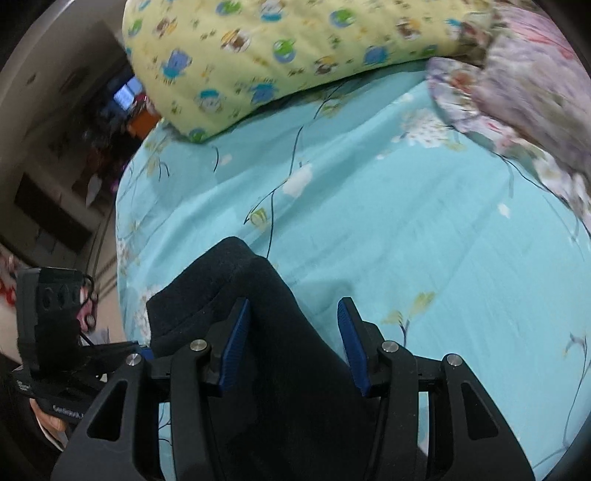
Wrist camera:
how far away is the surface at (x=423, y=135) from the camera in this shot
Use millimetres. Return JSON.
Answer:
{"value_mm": 171}
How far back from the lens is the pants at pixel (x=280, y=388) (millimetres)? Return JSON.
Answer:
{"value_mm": 108}
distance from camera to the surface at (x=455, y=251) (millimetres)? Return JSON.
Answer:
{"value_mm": 123}
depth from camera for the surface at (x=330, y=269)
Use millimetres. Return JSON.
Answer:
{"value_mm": 158}
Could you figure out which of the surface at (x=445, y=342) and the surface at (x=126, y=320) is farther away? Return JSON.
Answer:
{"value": "surface at (x=126, y=320)"}
